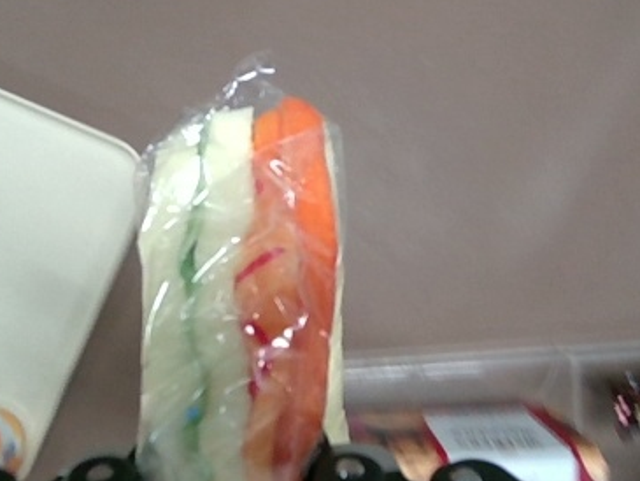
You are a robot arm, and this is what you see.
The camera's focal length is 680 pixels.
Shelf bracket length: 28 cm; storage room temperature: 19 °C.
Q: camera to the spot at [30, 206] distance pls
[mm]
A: ~472 mm
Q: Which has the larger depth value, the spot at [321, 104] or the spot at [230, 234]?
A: the spot at [321, 104]
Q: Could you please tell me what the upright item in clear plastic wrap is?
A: It appears to be a wrapped sandwich with a colourful filling.
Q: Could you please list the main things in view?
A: Wrapped sandwich, white panel-like object, labelled package, clear container, black gripper parts.
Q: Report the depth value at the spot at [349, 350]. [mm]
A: ~500 mm
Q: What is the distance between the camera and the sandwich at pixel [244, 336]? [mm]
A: ~120 mm
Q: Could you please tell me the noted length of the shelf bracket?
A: The shelf bracket's noted length is 28 cm.
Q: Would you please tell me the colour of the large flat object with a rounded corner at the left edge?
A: It is white, with a slightly creamy tint.
